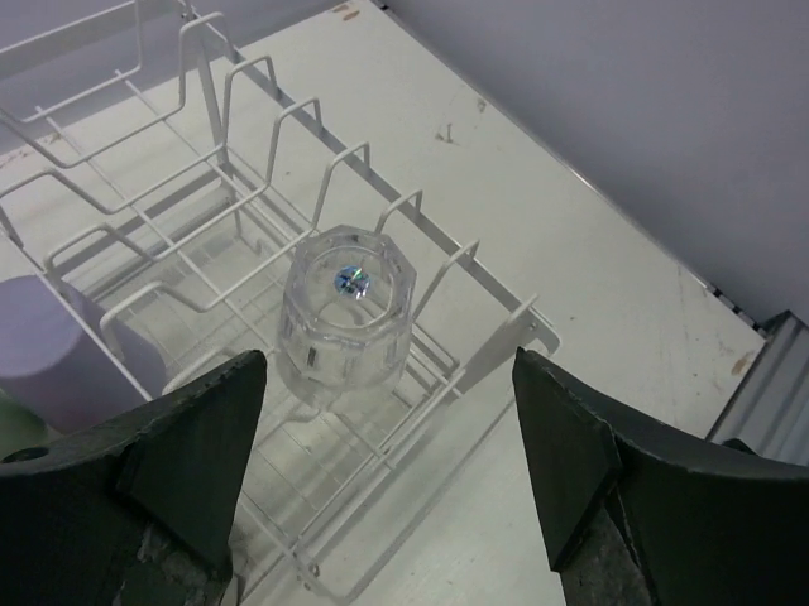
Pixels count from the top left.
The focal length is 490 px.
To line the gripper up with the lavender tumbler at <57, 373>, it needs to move 18.3 cm left.
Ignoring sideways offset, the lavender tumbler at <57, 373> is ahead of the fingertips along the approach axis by 7.0 cm.
